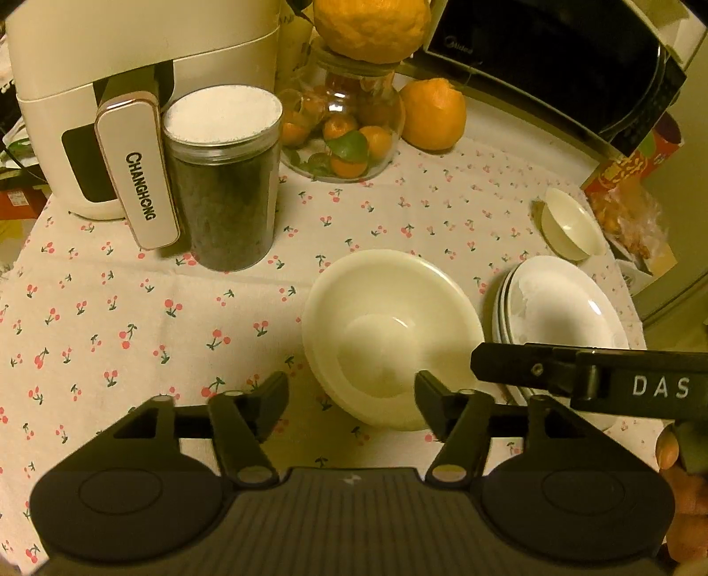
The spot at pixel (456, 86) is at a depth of 398 millimetres.
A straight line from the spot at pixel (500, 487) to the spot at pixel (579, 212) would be 479 millimetres long.
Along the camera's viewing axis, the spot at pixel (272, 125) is 159 millimetres out.
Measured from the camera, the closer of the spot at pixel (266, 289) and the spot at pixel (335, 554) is the spot at pixel (335, 554).
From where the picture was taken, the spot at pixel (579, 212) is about 384 millimetres away.
